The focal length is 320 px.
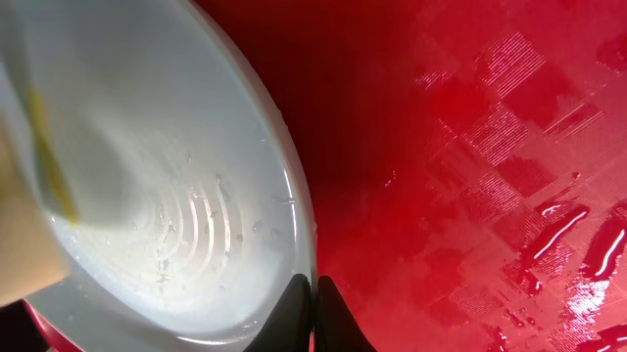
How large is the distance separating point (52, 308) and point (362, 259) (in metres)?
0.175

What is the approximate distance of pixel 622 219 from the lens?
7.9cm

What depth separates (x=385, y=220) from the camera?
0.103 metres

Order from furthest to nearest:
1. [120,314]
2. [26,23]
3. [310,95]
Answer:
[120,314], [26,23], [310,95]

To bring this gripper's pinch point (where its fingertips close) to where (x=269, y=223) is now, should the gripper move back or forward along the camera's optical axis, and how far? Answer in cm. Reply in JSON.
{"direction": "forward", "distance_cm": 1.8}

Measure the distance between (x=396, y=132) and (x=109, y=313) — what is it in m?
0.174

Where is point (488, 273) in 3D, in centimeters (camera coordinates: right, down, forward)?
(5.5, 3.0, 9.7)

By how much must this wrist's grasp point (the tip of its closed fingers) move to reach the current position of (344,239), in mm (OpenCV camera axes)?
(12, -12, 16)

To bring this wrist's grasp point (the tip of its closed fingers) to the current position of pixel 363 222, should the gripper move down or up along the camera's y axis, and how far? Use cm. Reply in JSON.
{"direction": "up", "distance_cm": 1.9}

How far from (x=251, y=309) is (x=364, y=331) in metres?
0.048

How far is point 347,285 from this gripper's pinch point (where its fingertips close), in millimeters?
28

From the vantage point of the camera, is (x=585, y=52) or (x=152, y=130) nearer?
(x=585, y=52)

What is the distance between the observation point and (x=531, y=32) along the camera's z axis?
0.072 metres

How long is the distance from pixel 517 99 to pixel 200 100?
92 millimetres

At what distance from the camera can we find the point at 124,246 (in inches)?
5.85

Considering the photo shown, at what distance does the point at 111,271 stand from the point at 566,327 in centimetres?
18.9

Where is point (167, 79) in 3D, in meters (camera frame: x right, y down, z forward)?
(-0.048, -0.032, 0.106)

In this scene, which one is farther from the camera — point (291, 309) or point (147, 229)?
point (147, 229)

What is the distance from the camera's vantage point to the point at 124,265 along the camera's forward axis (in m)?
0.154

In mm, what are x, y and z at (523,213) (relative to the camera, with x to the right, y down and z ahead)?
(59, 11, 87)

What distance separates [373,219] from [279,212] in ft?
0.105

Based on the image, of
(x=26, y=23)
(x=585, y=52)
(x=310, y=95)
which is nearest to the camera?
(x=585, y=52)

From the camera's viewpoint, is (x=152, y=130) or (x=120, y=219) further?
(x=120, y=219)

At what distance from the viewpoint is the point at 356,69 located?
0.292 feet

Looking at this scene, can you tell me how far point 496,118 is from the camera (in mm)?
81

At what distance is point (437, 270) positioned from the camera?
0.337 feet

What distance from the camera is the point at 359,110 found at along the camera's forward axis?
0.093 m
